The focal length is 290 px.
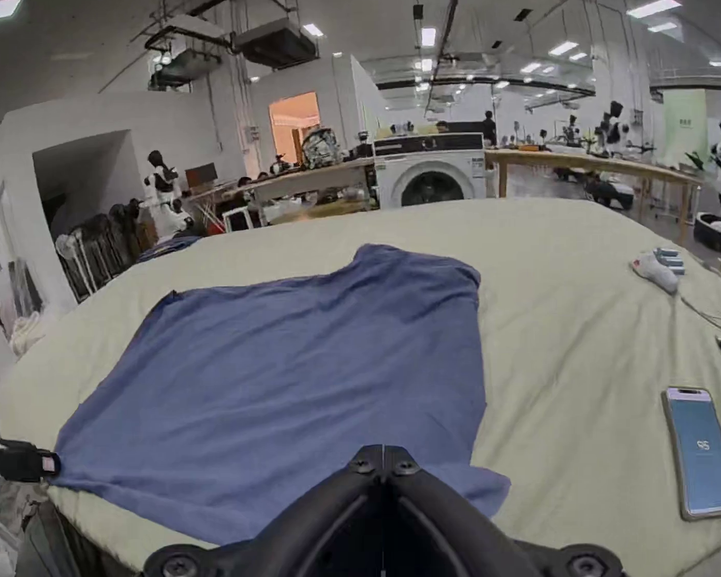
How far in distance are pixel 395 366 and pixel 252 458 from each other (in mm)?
186

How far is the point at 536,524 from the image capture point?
139 mm

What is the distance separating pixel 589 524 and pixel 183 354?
54.9 cm

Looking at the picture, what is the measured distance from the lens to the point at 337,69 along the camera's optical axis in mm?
5208

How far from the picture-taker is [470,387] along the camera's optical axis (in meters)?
0.276

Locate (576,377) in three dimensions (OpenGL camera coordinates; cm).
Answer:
(23.1, -9.1, -24.8)

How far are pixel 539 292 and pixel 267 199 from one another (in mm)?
1823

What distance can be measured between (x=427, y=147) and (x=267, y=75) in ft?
20.185

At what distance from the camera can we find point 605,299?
354 mm

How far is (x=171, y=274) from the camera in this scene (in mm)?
827

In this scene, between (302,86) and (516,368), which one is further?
(302,86)

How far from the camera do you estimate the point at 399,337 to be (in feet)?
1.229

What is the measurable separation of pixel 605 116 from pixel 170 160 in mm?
7727

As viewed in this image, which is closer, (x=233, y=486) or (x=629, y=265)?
(x=233, y=486)

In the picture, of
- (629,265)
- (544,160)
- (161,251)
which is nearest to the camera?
(629,265)

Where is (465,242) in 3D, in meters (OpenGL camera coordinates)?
(0.240, 0.109, -0.646)

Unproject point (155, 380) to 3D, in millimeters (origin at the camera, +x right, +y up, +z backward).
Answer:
(-320, -132, -368)

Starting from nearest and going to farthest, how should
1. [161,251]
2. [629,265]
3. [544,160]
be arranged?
[629,265] < [161,251] < [544,160]

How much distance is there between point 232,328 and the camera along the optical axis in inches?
18.13

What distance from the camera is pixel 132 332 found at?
1.695 ft

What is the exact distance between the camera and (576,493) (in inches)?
5.80

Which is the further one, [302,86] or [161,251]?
[302,86]

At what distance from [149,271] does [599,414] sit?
50.29 inches
